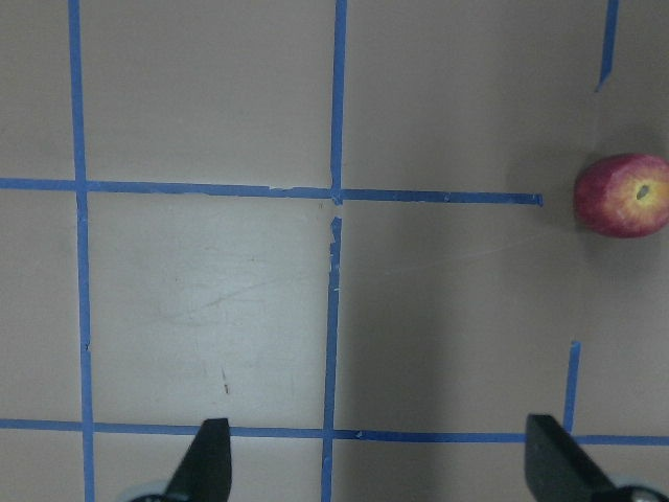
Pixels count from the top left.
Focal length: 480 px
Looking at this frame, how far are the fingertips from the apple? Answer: 34.0 centimetres
